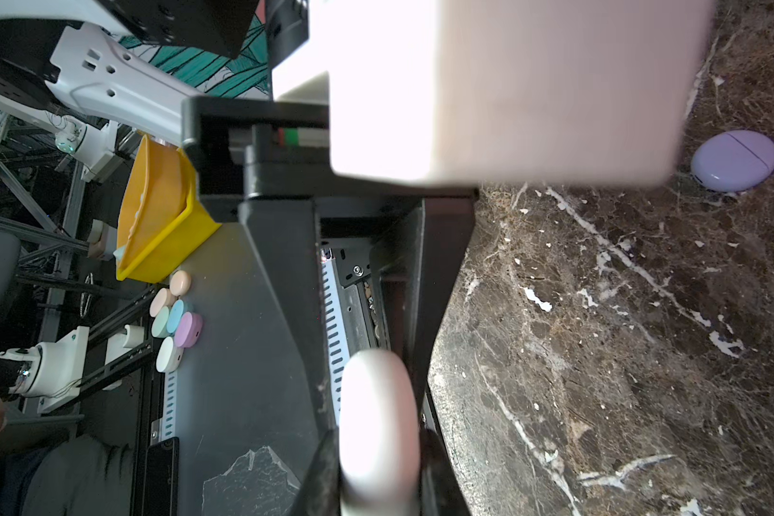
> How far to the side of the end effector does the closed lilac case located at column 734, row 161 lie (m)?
0.301 m to the right, roughly.
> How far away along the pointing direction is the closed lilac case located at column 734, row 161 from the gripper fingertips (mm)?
Something like 209 mm.
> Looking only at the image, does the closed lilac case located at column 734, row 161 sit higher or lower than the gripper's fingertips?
The closed lilac case located at column 734, row 161 is higher in the image.
